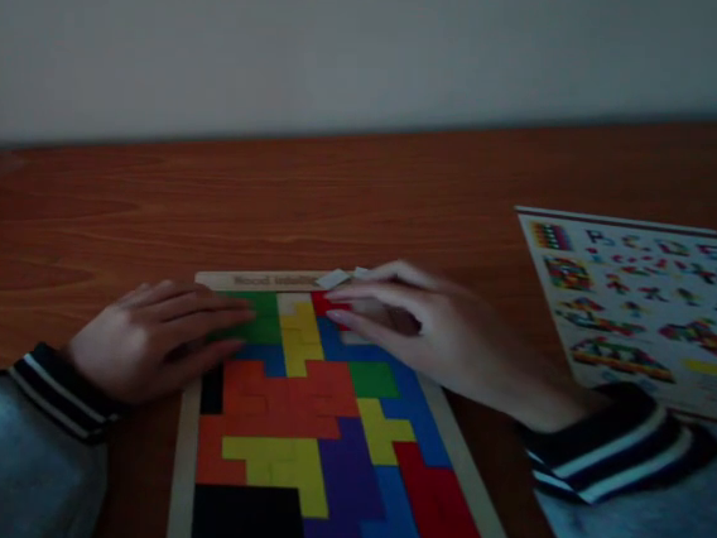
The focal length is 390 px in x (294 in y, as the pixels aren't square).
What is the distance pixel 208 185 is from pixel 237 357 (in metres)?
0.264

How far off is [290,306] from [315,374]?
69 mm

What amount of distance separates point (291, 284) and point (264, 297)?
30 mm

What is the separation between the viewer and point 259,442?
0.926 ft

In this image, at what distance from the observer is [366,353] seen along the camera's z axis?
343 mm

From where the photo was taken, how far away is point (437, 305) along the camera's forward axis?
30.1 cm

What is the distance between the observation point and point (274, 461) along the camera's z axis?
28.0 cm

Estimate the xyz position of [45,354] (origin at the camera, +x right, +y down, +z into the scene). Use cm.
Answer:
(-21.1, 8.6, 24.2)

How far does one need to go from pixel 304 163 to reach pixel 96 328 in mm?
383

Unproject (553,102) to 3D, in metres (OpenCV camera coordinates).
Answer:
(0.286, -0.336, 0.671)

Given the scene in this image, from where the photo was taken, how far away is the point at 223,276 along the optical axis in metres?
0.357

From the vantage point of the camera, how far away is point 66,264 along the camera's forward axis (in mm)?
329

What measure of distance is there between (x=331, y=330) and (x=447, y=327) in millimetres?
91

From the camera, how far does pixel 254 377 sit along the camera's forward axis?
0.309 metres

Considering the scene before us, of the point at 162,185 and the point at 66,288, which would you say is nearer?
the point at 66,288

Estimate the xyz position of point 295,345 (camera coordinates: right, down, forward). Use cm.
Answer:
(-5.0, 7.7, 33.1)

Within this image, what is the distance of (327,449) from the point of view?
0.963ft

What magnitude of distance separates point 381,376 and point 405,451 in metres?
0.053

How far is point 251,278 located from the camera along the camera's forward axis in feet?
1.192
